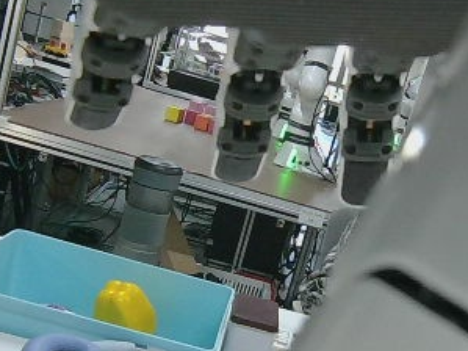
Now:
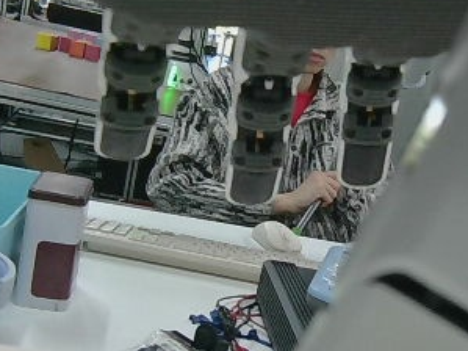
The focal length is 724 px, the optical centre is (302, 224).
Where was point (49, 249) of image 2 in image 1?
out of view
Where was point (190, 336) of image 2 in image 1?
out of view
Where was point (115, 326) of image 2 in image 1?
out of view
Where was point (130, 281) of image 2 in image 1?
out of view
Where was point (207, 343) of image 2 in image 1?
out of view
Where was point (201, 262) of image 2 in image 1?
out of view
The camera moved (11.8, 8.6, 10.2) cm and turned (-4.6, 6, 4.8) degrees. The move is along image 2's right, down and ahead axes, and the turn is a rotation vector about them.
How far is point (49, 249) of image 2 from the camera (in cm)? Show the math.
Match in image 1: out of view, so can't triangulate
Depth: about 77.2 cm
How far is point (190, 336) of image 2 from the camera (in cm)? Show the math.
Match in image 1: out of view, so can't triangulate
Depth: about 81.6 cm
